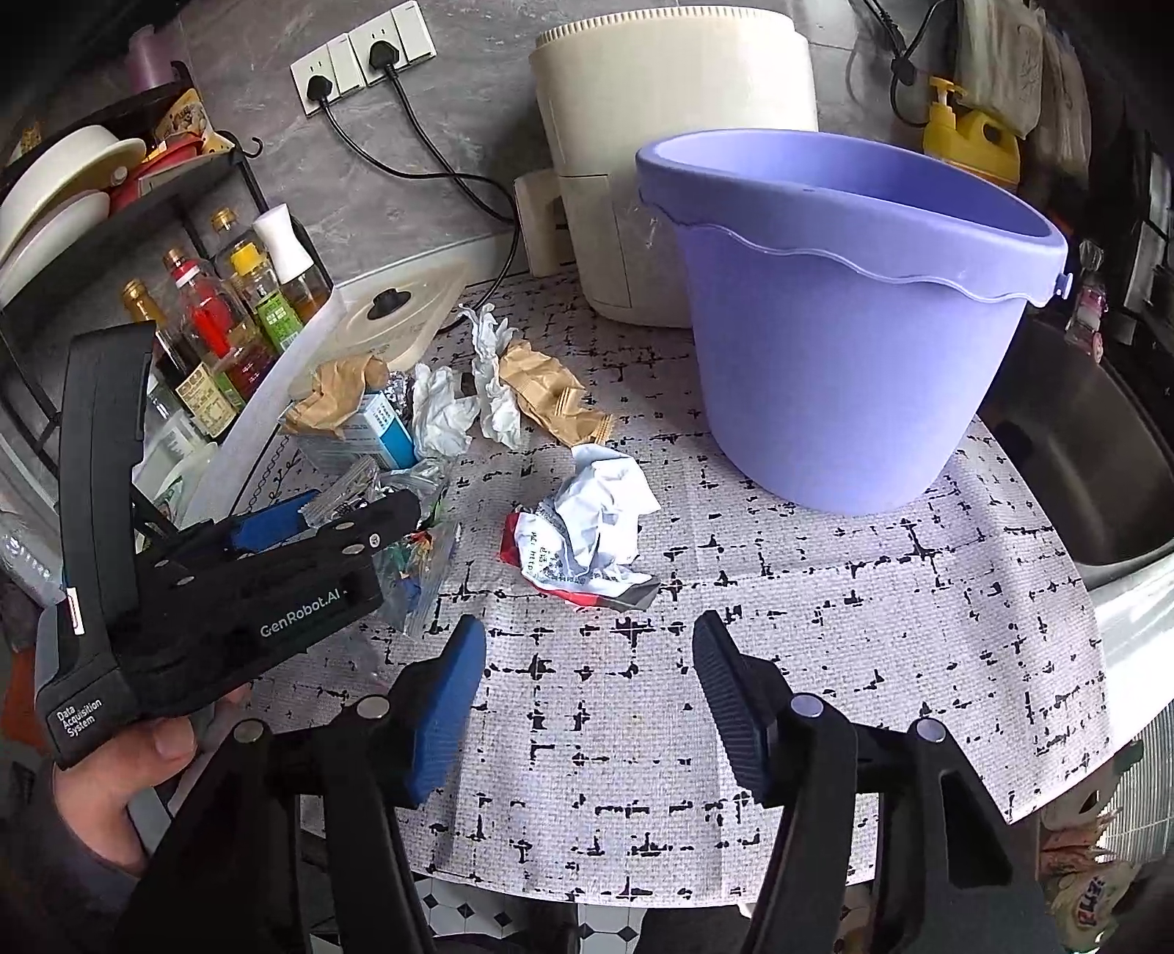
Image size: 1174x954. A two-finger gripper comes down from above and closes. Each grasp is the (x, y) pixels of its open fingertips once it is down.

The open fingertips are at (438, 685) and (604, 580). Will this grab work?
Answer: No

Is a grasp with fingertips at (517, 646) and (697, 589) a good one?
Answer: No

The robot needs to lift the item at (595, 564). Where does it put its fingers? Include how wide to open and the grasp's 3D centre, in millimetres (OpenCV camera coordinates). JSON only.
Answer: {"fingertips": [[499, 593], [655, 481]], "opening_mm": 86, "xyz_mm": [-3, 14, 195]}

